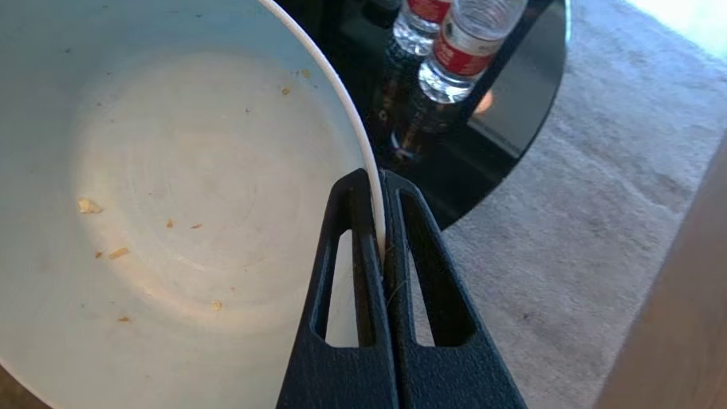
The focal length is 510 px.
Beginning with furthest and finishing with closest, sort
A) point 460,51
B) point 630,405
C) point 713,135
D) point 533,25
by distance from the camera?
point 713,135
point 630,405
point 533,25
point 460,51

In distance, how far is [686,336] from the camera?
3.452 feet

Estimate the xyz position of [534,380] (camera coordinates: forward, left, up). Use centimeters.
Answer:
(94.8, -30.8, -32.2)

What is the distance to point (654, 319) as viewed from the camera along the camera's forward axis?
105.3 cm

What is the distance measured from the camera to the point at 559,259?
105.7 cm

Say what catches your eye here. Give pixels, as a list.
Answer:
- dish (140,196)

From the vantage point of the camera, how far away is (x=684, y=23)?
141.3 cm

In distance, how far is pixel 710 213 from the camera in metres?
1.185

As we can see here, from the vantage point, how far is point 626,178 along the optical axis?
117.1 cm

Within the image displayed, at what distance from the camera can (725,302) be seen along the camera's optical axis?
1.102 meters

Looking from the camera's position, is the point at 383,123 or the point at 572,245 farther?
the point at 572,245

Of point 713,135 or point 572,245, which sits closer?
point 572,245

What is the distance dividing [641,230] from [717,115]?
0.428 metres

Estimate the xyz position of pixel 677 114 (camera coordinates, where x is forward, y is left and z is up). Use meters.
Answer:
(1.278, -0.754, 0.218)

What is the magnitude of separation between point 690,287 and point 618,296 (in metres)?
0.177

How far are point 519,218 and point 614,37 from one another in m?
0.618

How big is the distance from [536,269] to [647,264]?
0.832ft

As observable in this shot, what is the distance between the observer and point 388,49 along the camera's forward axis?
2.067ft
